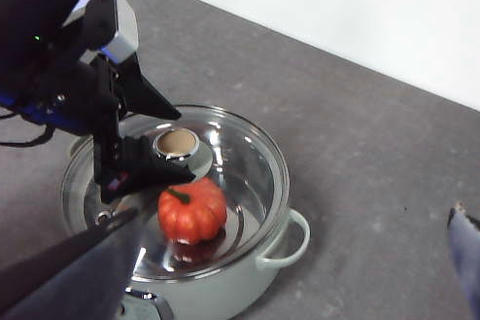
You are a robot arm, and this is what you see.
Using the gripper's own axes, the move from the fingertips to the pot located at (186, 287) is 10.3 centimetres to the left, 21.0 centimetres down and 21.7 centimetres forward.
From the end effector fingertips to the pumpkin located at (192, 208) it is 38.2 centimetres.
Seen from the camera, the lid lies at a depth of 56.2 centimetres.
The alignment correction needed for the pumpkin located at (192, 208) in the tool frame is 11.5 centimetres to the left and 18.3 centimetres down.
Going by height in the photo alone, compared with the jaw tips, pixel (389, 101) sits higher.
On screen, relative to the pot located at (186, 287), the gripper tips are higher.
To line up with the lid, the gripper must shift left.
